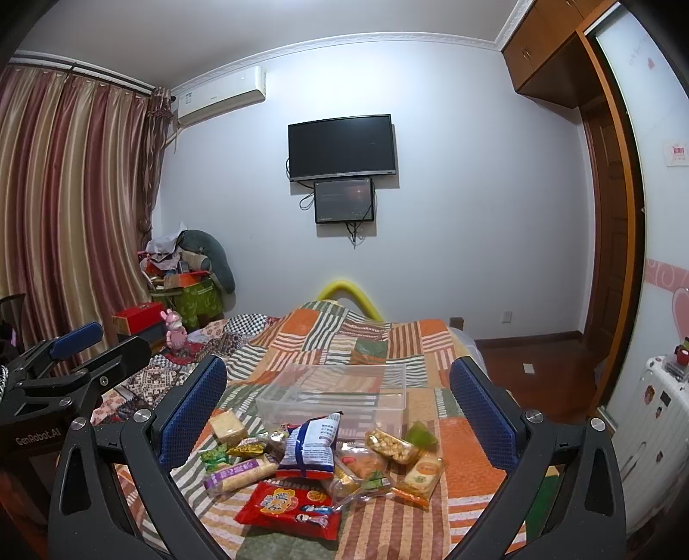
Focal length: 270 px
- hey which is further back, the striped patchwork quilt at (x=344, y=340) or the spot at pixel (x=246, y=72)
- The spot at pixel (x=246, y=72) lies farther out.
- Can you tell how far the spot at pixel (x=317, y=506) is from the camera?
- About 0.23 m from the camera.
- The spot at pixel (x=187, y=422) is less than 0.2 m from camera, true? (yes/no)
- Yes
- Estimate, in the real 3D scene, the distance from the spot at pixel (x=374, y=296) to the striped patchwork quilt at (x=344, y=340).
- About 1.01 m apart.
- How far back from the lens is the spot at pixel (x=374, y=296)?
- Approximately 1.88 m.
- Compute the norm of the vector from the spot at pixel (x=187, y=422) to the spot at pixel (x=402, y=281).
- Close to 1.81 m.
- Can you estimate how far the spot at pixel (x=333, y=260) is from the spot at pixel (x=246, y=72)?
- Roughly 1.70 m.
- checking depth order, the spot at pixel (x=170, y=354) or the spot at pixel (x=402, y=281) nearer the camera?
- The spot at pixel (x=170, y=354) is nearer.
